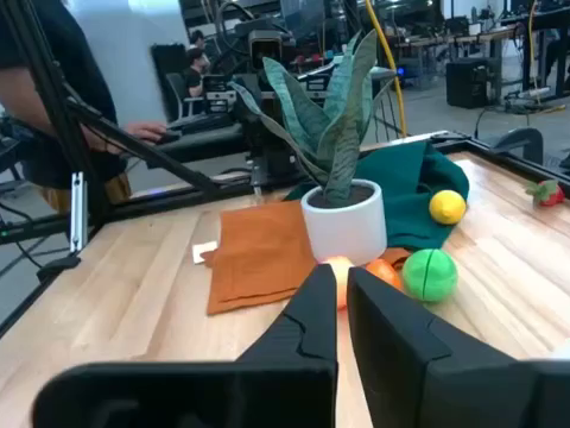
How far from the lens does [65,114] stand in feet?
2.239

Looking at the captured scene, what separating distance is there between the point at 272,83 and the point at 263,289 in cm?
23.0

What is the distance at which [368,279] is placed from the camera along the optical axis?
3.64 inches

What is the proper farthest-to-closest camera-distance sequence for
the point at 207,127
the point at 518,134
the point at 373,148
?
the point at 207,127
the point at 373,148
the point at 518,134

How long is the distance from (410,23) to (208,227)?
5669 mm

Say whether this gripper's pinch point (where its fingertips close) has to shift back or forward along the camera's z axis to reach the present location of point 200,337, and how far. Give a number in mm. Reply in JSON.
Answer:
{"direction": "forward", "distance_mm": 278}

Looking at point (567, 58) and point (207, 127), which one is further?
point (567, 58)

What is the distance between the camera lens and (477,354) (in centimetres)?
5.9

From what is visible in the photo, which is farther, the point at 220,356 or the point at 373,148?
the point at 373,148

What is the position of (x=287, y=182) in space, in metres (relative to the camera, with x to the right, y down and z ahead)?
(0.007, -0.061, 0.743)

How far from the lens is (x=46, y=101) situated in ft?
2.186

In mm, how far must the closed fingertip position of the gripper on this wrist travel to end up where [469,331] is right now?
268

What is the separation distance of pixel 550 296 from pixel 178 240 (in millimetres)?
496

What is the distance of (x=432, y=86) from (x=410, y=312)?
6.435m

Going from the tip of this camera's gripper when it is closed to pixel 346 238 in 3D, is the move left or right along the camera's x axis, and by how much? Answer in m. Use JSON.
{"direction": "right", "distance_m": 0.055}

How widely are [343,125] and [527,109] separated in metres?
4.357

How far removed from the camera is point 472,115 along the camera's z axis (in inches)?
164.41

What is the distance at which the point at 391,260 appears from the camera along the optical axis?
42.9 centimetres

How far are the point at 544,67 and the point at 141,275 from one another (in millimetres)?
4716

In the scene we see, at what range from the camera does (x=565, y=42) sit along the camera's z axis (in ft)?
12.065

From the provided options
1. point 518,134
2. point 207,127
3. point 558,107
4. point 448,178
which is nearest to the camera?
point 448,178

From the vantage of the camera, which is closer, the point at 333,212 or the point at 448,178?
the point at 333,212

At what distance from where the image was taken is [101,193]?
0.747 metres

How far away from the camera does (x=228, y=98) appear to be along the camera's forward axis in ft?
1.855

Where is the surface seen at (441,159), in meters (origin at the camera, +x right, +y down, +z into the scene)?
(0.248, -0.086, 0.602)

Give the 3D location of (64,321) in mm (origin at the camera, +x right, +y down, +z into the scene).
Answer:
(-262, 128, 462)

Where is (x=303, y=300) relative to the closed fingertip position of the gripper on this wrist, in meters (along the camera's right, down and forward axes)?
(-0.010, -0.001, -0.026)
